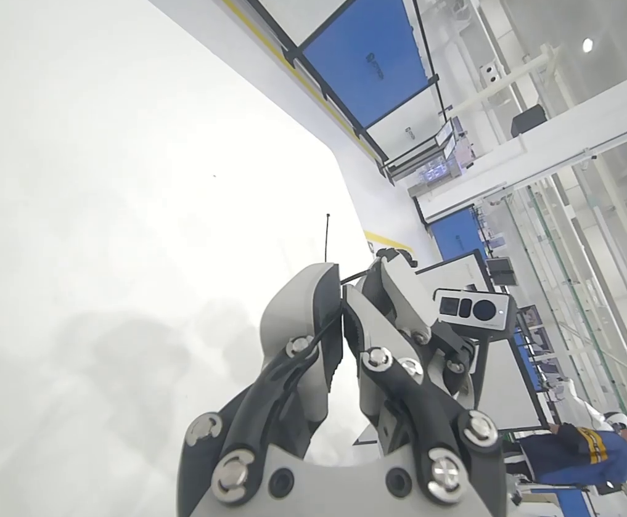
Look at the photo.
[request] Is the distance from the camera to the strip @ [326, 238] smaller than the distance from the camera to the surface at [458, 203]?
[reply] yep
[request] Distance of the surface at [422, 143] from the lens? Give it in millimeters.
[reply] 3482 mm, roughly.
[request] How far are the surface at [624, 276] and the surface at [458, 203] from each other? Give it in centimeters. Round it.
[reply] Roughly 249 cm.
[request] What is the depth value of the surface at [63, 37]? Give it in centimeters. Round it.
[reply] 26 cm or so.
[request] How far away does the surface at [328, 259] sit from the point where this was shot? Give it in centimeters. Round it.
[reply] The depth is 50 cm.
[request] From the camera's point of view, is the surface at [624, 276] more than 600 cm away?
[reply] nope
